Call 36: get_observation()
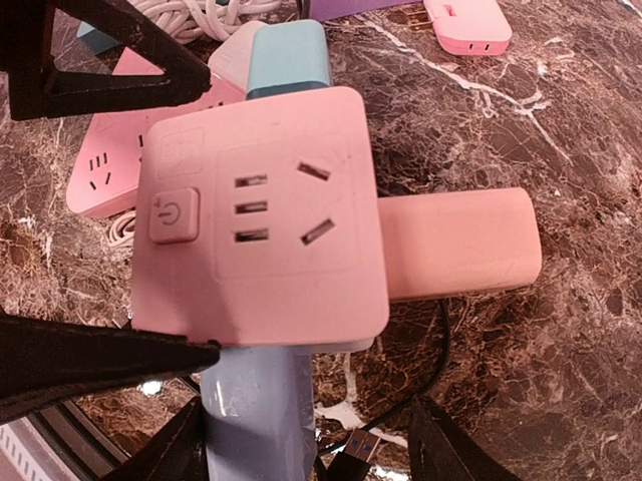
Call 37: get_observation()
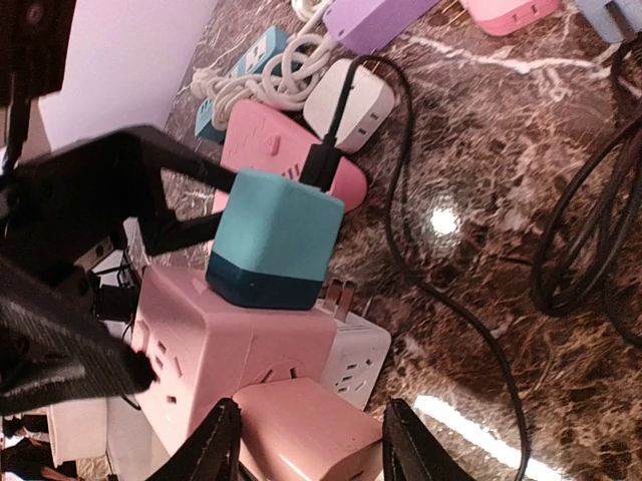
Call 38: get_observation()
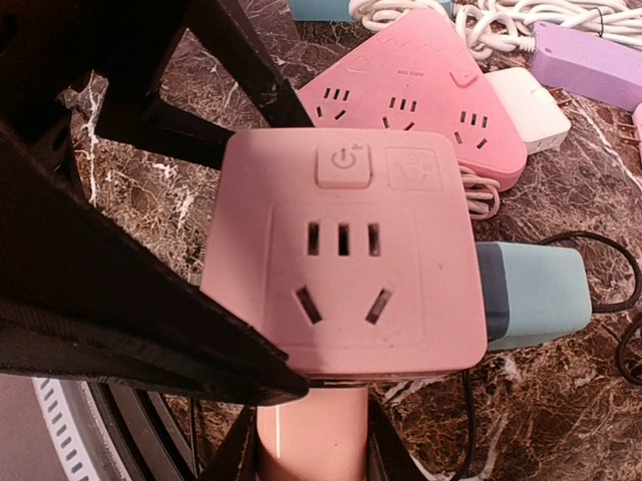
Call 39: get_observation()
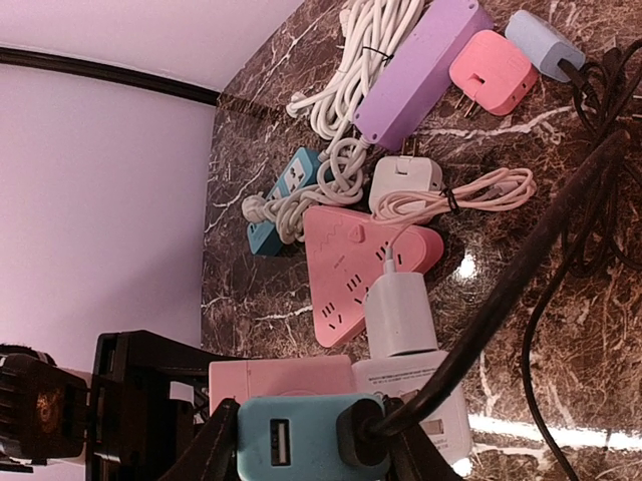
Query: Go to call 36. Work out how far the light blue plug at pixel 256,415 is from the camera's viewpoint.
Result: 75 mm
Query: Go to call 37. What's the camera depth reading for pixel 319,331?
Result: 120 mm
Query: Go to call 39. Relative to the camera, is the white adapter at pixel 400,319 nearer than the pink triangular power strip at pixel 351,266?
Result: Yes
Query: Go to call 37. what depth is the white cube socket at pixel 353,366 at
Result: 151 mm
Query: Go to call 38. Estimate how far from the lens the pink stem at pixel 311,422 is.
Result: 67 mm
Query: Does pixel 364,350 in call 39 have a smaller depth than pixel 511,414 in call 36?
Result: No
